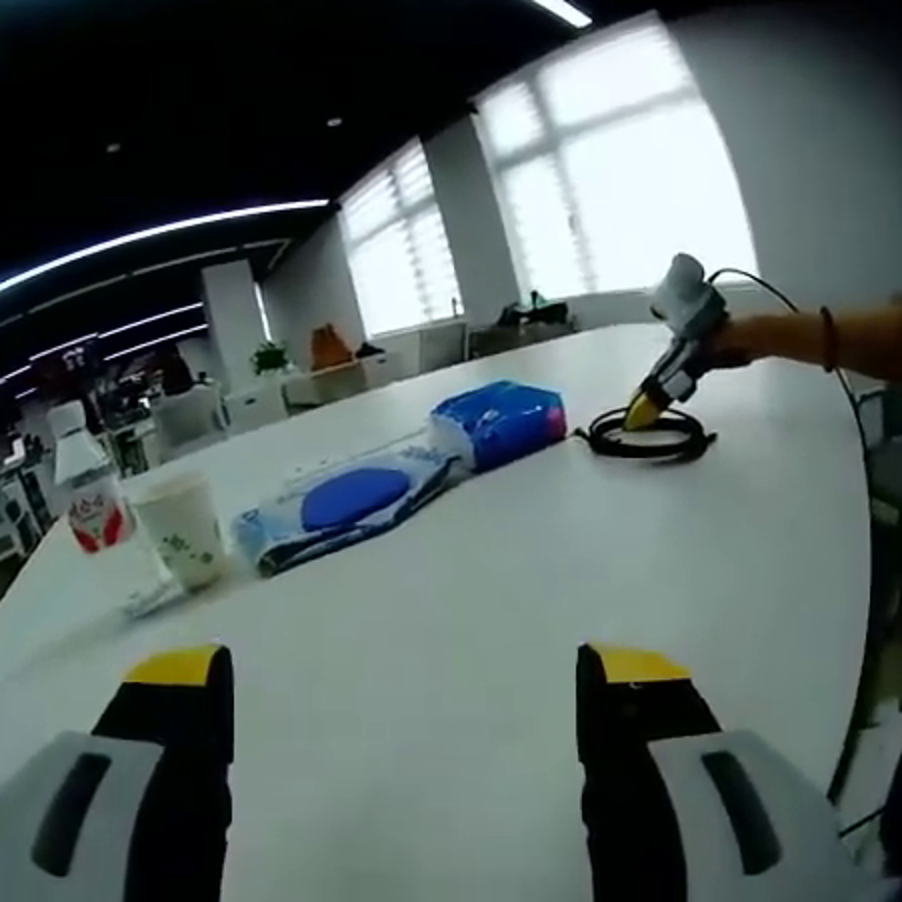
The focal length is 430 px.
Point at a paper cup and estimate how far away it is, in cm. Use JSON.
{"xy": [175, 515], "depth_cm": 29.4}
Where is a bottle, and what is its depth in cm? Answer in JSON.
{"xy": [99, 517], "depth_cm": 25.3}
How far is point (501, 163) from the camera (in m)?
2.665
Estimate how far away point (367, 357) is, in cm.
370.9
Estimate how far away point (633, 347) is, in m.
1.030
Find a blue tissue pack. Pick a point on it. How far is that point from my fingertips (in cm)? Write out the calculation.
Where the fingertips would meet: pixel (406, 616), depth ~ 12.4 cm
Blue tissue pack: pixel (505, 421), depth ~ 44.2 cm
Ahead = object depth - fingertip depth = 44.2 - 12.4 = 31.8 cm
Right of the fingertips ~ 9.8 cm
Down from the fingertips ~ -8.4 cm
Distance = sqrt(ahead**2 + right**2 + down**2) = sqrt(31.8**2 + 9.8**2 + (-8.4)**2) = 34.3 cm
